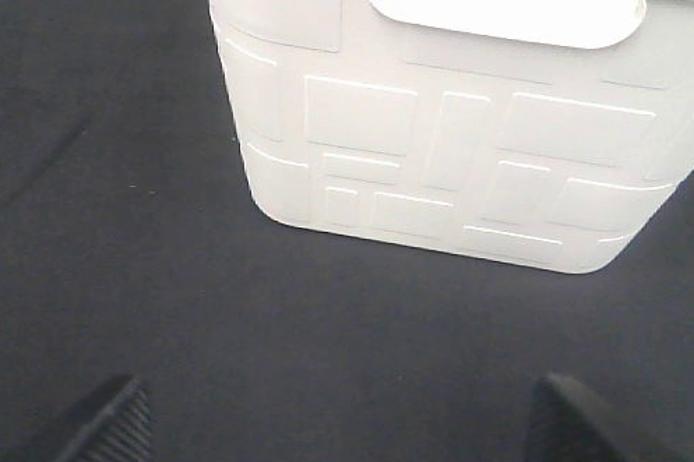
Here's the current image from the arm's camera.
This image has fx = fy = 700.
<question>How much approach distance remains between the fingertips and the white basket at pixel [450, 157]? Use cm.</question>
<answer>20.4 centimetres</answer>
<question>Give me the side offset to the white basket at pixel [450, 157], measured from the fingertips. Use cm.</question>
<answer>5.4 centimetres to the right</answer>
